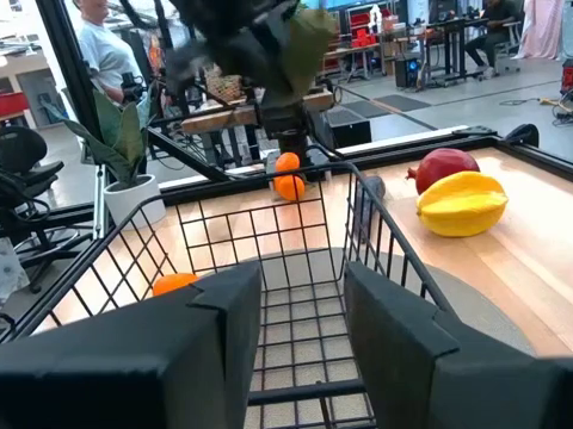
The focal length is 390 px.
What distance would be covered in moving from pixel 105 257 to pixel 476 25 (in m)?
4.356

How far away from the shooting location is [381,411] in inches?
3.08

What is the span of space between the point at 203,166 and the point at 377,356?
2.352 ft

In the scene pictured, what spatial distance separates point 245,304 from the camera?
81 mm

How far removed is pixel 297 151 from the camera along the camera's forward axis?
77.1 centimetres

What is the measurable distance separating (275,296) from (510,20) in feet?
14.744

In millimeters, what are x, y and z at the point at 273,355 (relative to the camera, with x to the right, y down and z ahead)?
(-11, 125, 341)

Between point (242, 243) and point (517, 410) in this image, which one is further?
point (242, 243)

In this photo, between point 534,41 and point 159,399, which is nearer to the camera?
point 159,399

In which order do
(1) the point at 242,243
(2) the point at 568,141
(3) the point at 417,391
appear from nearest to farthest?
(3) the point at 417,391, (1) the point at 242,243, (2) the point at 568,141

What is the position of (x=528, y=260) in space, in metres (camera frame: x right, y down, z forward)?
(0.245, 0.047, 0.401)

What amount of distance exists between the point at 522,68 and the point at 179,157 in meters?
4.360

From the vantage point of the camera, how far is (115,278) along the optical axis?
0.534 m

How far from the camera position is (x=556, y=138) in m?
2.658

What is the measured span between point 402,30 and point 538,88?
1348mm

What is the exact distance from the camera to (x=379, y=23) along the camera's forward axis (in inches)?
151.18

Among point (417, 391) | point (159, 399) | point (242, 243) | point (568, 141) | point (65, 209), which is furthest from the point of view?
point (568, 141)

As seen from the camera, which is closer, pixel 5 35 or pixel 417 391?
pixel 417 391

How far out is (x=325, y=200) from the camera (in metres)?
0.652

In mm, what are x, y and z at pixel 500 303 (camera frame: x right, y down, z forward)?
(191, 79, 352)

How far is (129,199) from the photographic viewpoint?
67.7 cm

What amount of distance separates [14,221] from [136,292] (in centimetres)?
48.0

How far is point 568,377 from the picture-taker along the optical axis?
3.6 cm
